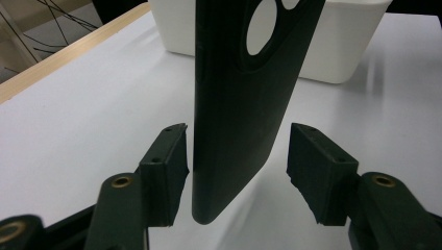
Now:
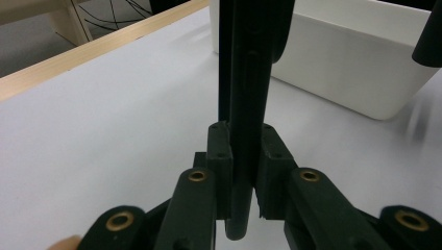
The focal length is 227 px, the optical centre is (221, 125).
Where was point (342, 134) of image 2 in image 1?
[306, 105]
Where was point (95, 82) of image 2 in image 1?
[42, 106]
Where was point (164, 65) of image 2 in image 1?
[116, 73]
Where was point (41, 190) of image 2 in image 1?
out of view
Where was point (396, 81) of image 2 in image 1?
[344, 42]
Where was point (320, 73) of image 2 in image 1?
hidden
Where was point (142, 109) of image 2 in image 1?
[98, 123]
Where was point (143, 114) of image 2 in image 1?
[100, 127]
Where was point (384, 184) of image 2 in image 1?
[353, 144]
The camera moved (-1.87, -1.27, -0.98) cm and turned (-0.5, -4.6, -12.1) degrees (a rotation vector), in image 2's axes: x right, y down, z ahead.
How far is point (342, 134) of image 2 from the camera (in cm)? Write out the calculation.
In image 1: (306, 105)
Lens distortion: small
Without the rotation = (306, 105) rotated by (0.5, 4.6, 12.1) degrees = (330, 123)
Disparity in x = 330 − 342 = -12 px
Pixels from centre = 330 − 221 = 109 px
Depth = (focal length × move right − pixels from centre × move ahead) ÷ disparity = (227 × (-1.87) − 109 × (-0.98)) ÷ (-12) = (-424.49 − (-106.82)) ÷ (-12) = -317.67 ÷ (-12) = 26.5 cm
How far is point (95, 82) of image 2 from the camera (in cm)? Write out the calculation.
In image 1: (42, 106)
Lens distortion: small
Without the rotation = (42, 106) rotated by (0.5, 4.6, 12.1) degrees = (77, 72)
Disparity in x = 77 − 95 = -18 px
Pixels from centre = 77 − 221 = -144 px
Depth = (focal length × move right − pixels from centre × move ahead) ÷ disparity = (227 × (-1.87) − (-144) × (-0.98)) ÷ (-18) = (-424.49 − 141.12) ÷ (-18) = -565.61 ÷ (-18) = 31.4 cm
